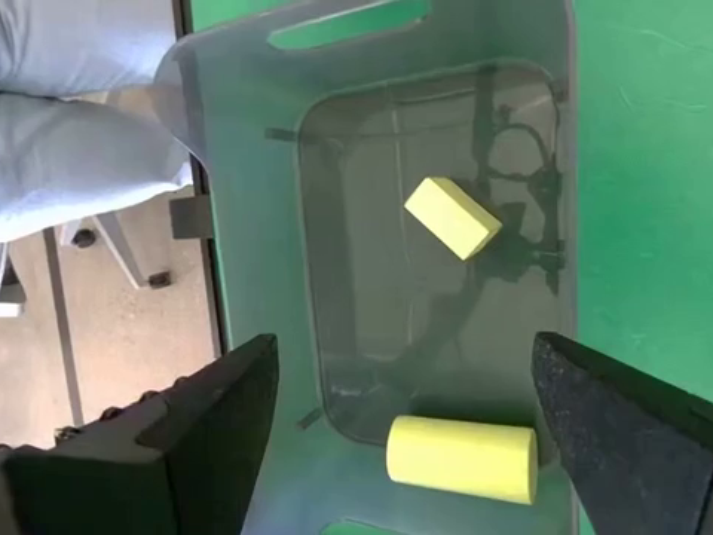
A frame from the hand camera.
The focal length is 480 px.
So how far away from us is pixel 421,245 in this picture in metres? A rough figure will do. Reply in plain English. The distance between the lens and pixel 421,245 is 0.22 meters.
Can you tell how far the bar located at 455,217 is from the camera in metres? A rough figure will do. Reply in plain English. In this image, the depth of the bar located at 455,217 is roughly 0.18 meters.
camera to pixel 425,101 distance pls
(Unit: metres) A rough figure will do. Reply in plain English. The camera sees pixel 425,101 at a depth of 0.21 meters.
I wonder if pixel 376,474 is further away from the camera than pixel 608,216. Yes.
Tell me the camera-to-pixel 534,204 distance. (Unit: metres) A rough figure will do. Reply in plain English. Pixel 534,204 lies at roughly 0.19 meters from the camera.
